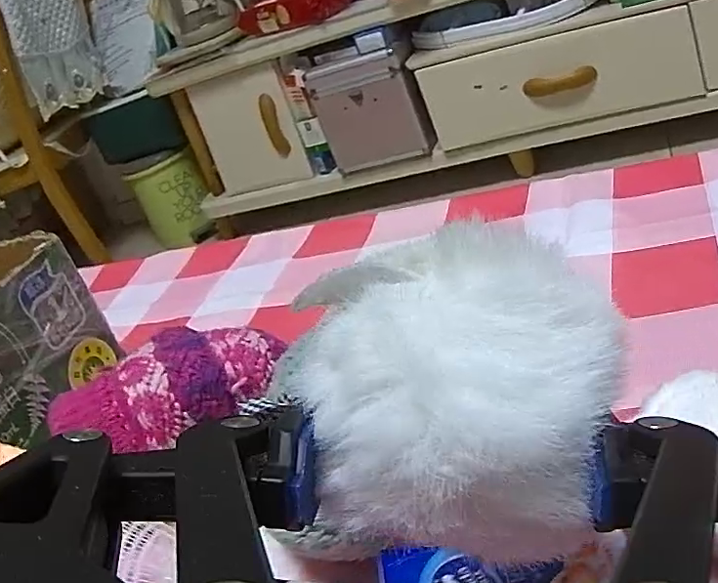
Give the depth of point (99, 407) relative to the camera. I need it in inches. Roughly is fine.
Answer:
Close to 11 inches.
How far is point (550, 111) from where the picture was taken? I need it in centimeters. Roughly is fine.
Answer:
Estimated at 127 centimeters.
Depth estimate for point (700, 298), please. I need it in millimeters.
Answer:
Point (700, 298) sits about 285 millimeters away.
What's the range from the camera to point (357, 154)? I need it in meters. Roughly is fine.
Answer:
It's roughly 1.44 meters from the lens.
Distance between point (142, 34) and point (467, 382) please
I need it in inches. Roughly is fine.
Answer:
Straight line: 70 inches.
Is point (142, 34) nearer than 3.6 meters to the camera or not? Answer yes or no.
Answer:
yes
